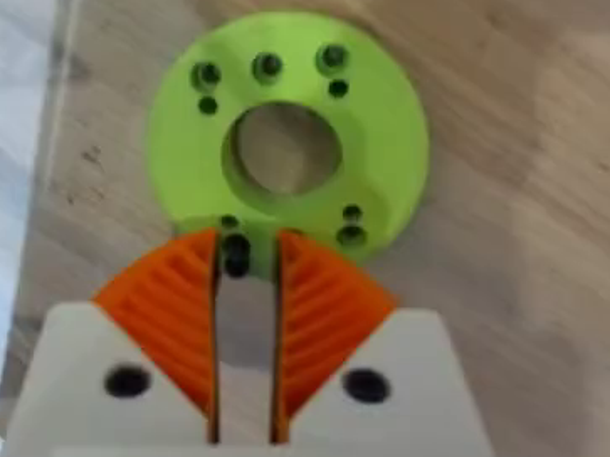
From this vantage point, how far off is the spot at pixel (178, 204)? No need to be exact.

Approximately 20 centimetres.

What's the camera depth reading for the spot at pixel (585, 200)? No need to be exact.

21 centimetres or so.

I'm wondering how far the spot at pixel (496, 101) is from the spot at pixel (563, 99). No need to be exact.

Around 2 centimetres.

Tell me how far it is between the spot at pixel (229, 205) and the spot at pixel (585, 200). No need to be exact.

Close to 11 centimetres.

How far is the spot at pixel (178, 204) from the spot at pixel (232, 91)? No need to be exact.

Estimated: 4 centimetres.

